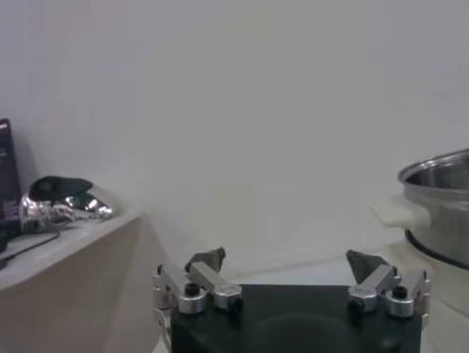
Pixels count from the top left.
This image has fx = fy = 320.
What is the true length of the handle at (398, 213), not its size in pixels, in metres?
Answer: I'd put the handle at (398, 213) at 0.066 metres.
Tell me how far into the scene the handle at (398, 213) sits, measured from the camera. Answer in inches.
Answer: 13.0 inches from the camera.
